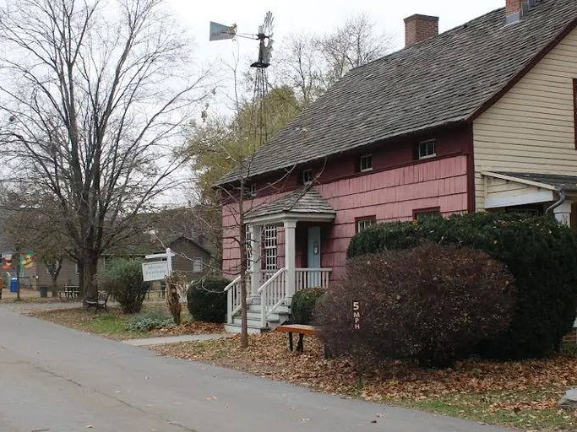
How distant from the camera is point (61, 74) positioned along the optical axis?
28.1 meters

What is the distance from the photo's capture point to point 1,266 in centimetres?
6472

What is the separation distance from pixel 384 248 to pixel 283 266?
28.9ft

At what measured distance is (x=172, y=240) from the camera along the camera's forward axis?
159ft

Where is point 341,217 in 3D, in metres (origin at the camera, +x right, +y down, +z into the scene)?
(1.41, 0.03, 20.14)

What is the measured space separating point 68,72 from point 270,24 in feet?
33.7

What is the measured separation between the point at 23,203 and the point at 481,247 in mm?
21331

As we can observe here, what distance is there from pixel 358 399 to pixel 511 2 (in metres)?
13.3

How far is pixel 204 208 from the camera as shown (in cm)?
3372

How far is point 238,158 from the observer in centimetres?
1641

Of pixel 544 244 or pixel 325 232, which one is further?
pixel 325 232

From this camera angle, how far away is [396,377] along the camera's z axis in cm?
1179

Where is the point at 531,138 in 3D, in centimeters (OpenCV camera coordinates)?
(529, -168, 1660)

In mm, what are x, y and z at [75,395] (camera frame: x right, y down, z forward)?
(-3108, 2622, 10958)

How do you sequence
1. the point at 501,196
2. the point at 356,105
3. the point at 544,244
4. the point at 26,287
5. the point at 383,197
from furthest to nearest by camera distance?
the point at 26,287, the point at 356,105, the point at 383,197, the point at 501,196, the point at 544,244

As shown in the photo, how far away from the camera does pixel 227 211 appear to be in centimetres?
2631

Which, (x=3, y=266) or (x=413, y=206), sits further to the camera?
(x=3, y=266)

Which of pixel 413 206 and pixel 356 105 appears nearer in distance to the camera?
pixel 413 206

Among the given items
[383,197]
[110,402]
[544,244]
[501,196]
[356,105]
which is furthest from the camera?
[356,105]

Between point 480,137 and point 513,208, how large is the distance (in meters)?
2.04

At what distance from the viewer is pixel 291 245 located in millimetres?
19432

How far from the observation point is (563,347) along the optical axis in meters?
14.4

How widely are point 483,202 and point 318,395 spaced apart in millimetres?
6723
